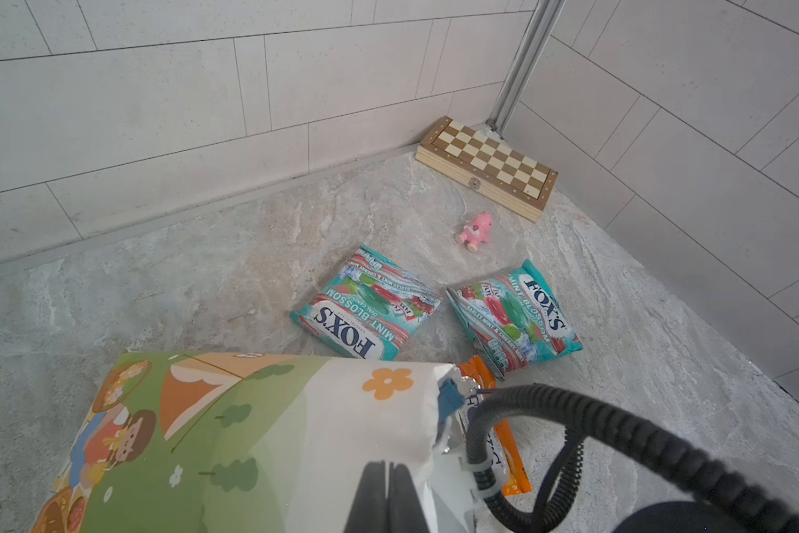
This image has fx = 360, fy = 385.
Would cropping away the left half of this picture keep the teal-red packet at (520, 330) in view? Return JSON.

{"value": "yes"}

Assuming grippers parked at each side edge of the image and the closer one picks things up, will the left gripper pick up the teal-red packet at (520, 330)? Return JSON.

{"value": "no"}

